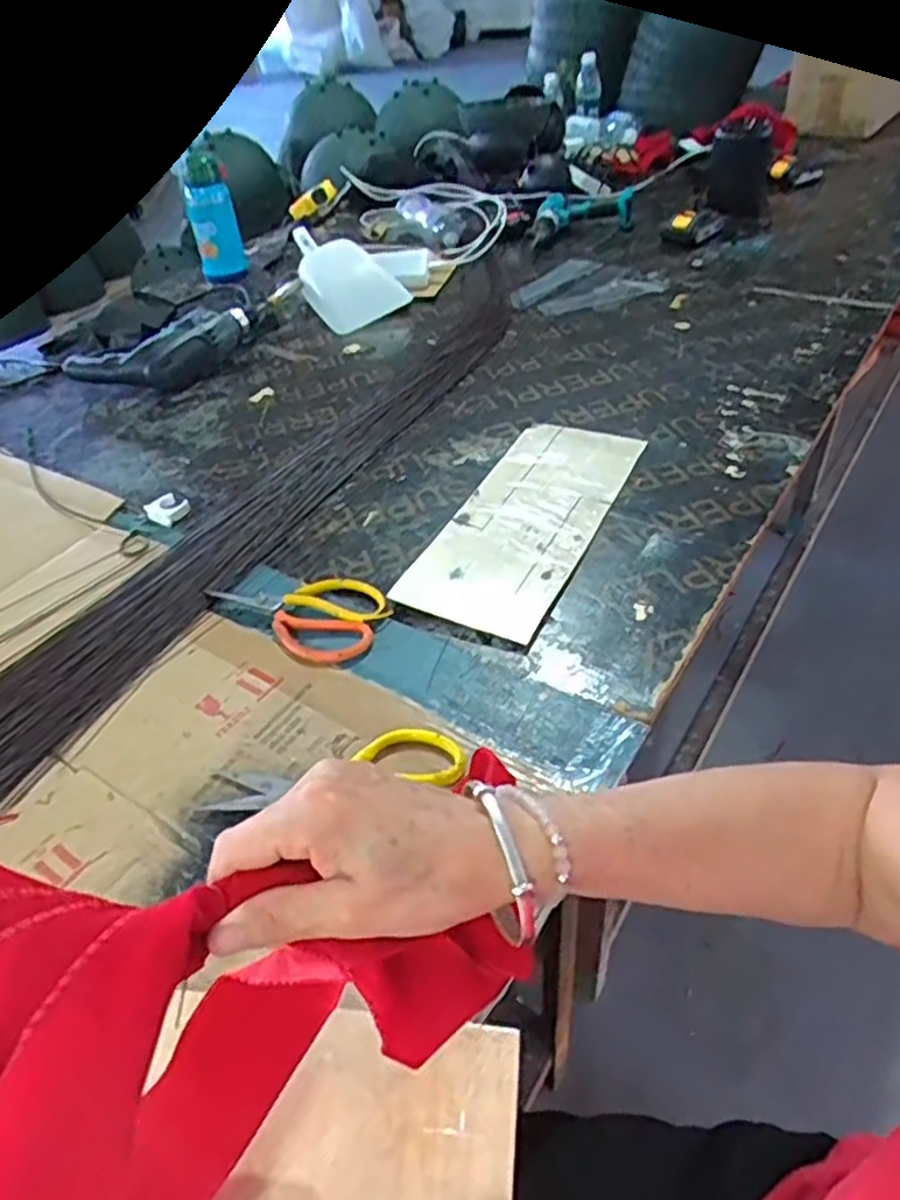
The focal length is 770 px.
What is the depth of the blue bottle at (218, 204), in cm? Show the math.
Edge pixels: (192, 144), (229, 282)
Physical span ≈ 25.9 cm
Span in the image = √((229 - 192)² + (282 - 144)²) = 143 px
Distance = focal length · physical span / span in the image = 770 · 25.9 / 143 = 139.5 cm
